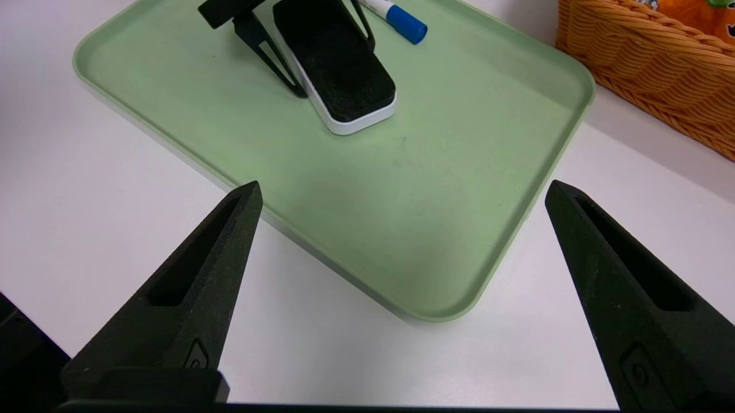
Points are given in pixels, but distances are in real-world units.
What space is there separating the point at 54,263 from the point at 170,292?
249 millimetres

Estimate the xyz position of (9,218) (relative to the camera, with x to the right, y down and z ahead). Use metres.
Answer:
(-0.260, 0.007, 0.266)

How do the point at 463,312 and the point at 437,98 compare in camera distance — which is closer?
the point at 463,312

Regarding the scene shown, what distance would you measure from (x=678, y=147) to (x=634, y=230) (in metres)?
0.10

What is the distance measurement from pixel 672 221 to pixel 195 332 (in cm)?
33.8

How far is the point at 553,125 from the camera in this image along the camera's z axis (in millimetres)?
309

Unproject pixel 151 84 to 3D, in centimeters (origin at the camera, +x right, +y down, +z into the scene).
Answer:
(-18.5, -10.6, 31.2)

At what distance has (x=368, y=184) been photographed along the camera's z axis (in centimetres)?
28.3

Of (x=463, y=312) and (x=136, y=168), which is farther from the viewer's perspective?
(x=136, y=168)

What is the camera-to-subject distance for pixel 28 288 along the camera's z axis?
0.25 m

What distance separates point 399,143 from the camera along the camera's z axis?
297 millimetres

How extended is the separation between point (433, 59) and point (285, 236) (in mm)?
204

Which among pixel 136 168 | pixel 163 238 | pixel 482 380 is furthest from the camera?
pixel 136 168

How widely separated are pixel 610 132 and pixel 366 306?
250mm

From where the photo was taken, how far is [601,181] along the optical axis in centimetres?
29.3

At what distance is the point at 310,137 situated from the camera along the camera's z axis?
297 mm

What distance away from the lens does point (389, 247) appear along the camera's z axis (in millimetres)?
264

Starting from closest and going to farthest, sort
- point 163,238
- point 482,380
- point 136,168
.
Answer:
point 482,380, point 163,238, point 136,168

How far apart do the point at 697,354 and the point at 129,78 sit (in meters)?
0.39

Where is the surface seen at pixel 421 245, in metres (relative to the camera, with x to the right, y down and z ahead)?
(0.036, 0.026, 0.266)

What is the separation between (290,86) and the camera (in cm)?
30.4

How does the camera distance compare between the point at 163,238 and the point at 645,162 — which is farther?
the point at 645,162

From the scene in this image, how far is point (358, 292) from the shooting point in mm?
253
